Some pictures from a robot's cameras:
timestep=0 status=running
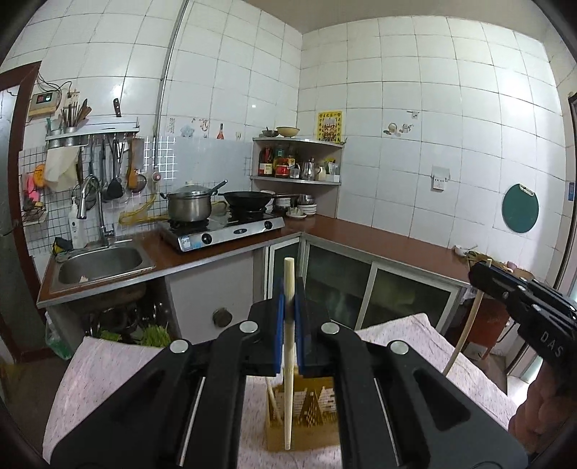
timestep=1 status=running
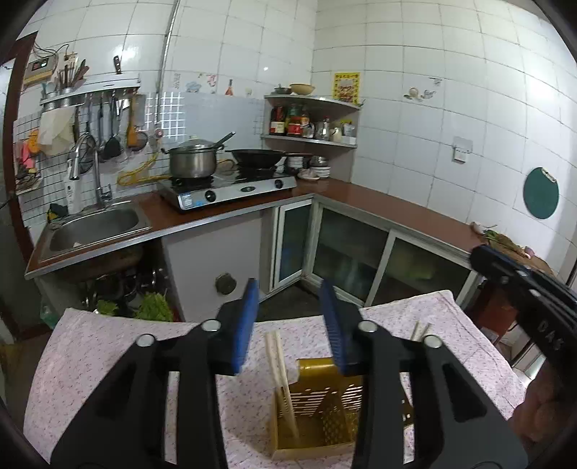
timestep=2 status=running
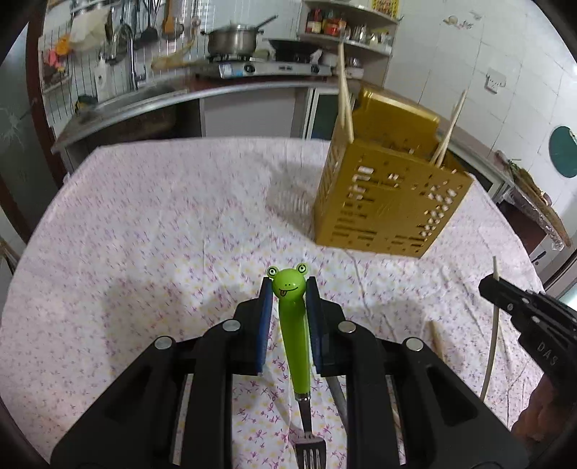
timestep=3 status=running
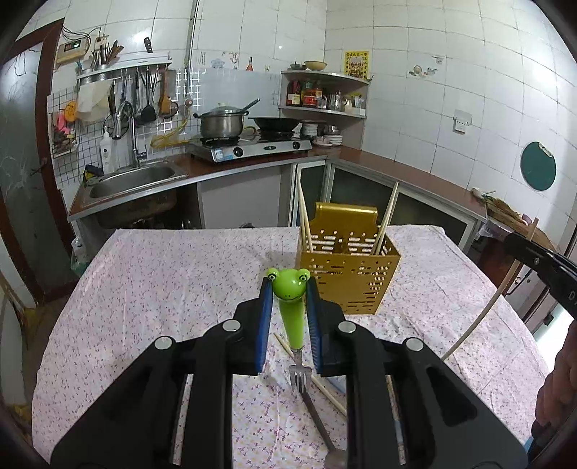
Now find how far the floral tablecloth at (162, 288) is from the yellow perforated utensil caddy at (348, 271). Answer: ~331 millimetres
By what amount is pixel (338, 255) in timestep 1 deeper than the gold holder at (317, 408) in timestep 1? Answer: ~1182 millimetres
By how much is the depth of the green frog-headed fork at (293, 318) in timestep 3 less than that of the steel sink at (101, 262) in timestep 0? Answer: 675 millimetres
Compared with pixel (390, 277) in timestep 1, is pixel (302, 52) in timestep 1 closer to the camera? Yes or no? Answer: No
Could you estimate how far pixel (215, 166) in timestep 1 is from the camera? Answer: ~1013 millimetres
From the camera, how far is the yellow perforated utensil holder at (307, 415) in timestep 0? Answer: ~299 millimetres
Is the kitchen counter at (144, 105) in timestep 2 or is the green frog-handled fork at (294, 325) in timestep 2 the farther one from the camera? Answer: The kitchen counter
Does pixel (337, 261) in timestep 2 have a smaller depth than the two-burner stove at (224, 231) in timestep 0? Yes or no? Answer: Yes
